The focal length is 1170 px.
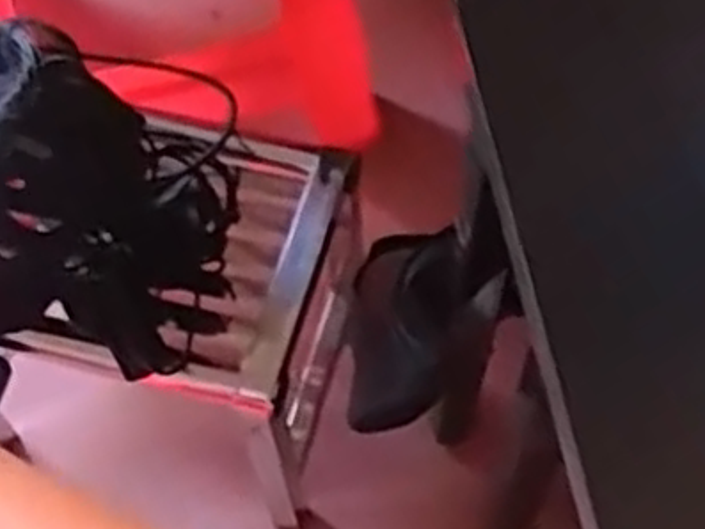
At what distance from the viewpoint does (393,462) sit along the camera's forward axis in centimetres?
106.7

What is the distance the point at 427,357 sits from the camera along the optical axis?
0.799 metres

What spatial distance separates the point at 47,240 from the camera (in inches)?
31.57

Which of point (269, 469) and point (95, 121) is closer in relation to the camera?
point (95, 121)

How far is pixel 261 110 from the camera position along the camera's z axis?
1.167m

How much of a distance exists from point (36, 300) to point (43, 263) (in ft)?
0.084

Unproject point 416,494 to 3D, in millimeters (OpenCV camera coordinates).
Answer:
(58, 210, 1070)

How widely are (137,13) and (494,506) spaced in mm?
762

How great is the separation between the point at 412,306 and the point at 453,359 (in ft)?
0.188

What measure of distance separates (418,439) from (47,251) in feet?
1.344

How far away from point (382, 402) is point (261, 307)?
0.109m

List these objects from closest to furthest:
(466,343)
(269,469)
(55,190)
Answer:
1. (466,343)
2. (55,190)
3. (269,469)

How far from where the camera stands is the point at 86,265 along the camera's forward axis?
2.653 feet

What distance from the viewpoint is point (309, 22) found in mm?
1097

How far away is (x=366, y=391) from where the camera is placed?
2.810 ft

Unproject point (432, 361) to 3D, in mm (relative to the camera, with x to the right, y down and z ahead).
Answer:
(55, 66, 799)

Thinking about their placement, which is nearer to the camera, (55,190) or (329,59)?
(55,190)

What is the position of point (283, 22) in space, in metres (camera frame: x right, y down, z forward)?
(-0.065, -0.228, 1.091)

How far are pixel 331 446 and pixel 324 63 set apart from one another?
0.372 m

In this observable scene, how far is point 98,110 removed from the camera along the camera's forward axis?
84.0cm

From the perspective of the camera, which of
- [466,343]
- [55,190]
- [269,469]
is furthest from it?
[269,469]

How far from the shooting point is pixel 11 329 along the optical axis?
2.645 feet
